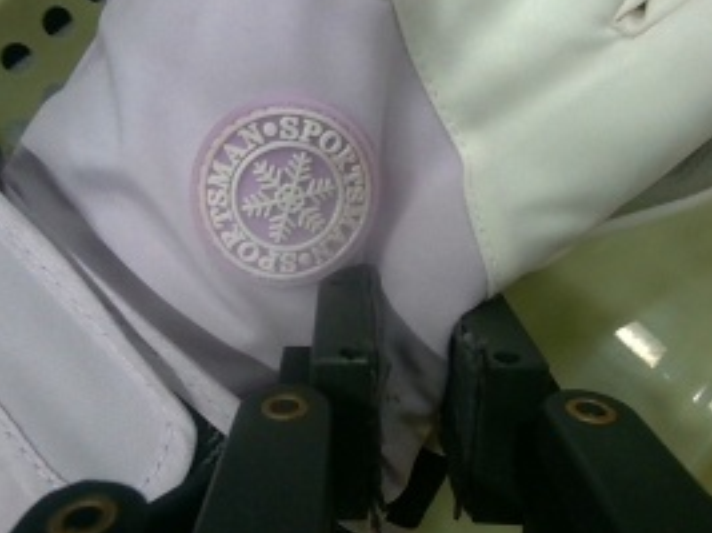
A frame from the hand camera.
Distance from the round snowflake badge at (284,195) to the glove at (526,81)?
4.1 cm
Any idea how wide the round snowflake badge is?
2.7 cm
